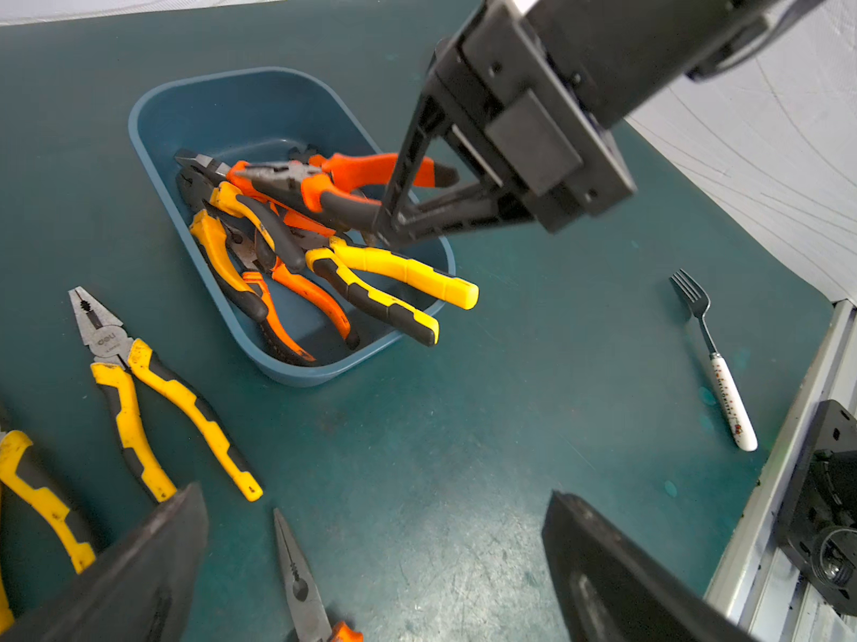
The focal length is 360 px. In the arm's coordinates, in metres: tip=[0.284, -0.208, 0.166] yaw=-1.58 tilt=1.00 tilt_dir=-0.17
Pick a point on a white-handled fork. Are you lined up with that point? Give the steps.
White-handled fork: at (719, 379)
Going straight down, the gripper lands at: (315, 519)
Error right in the picture ≈ 0.382 m
Error up in the picture ≈ 0.112 m
Picture right, in the arm's axes = (cos(yaw), sin(yaw)) = (cos(-1.58), sin(-1.58)) = (-0.009, -1.000)
Picture up, in the arm's axes = (-sin(yaw), cos(yaw)) = (1.000, -0.009)
Move = error right × picture right + error up × picture up = 0.382 × (-0.009, -1.000) + 0.112 × (1.000, -0.009) = (0.109, -0.383) m
Target = tip + move = (0.284, -0.208) + (0.109, -0.383) = (0.393, -0.591) m
Length of the move = √(0.109² + (-0.383)²) = 0.398 m
Lined up (within 0.02 m)? 0.398 ≥ 0.02, so no
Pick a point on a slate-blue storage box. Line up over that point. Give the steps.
Slate-blue storage box: at (246, 110)
Going straight down, the gripper lands at: (315, 519)
Error right in the picture ≈ -0.082 m
Error up in the picture ≈ 0.269 m
Picture right, in the arm's axes = (cos(yaw), sin(yaw)) = (cos(-1.58), sin(-1.58)) = (-0.009, -1.000)
Picture up, in the arm's axes = (-sin(yaw), cos(yaw)) = (1.000, -0.009)
Move = error right × picture right + error up × picture up = -0.082 × (-0.009, -1.000) + 0.269 × (1.000, -0.009) = (0.270, 0.080) m
Target = tip + move = (0.284, -0.208) + (0.270, 0.080) = (0.554, -0.128) m
Length of the move = √(0.270² + 0.080²) = 0.282 m
Lined up to begin with (within 0.02 m)? 0.282 ≥ 0.02, so no
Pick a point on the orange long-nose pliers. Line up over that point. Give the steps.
Orange long-nose pliers: at (313, 184)
Going straight down, the gripper lands at: (315, 519)
Error right in the picture ≈ -0.024 m
Error up in the picture ≈ 0.154 m
Picture right, in the arm's axes = (cos(yaw), sin(yaw)) = (cos(-1.58), sin(-1.58)) = (-0.009, -1.000)
Picture up, in the arm's axes = (-sin(yaw), cos(yaw)) = (1.000, -0.009)
Move = error right × picture right + error up × picture up = -0.024 × (-0.009, -1.000) + 0.154 × (1.000, -0.009) = (0.154, 0.023) m
Target = tip + move = (0.284, -0.208) + (0.154, 0.023) = (0.438, -0.185) m
Length of the move = √(0.154² + 0.023²) = 0.156 m
Lined up to begin with (within 0.02 m)? 0.156 ≥ 0.02, so no
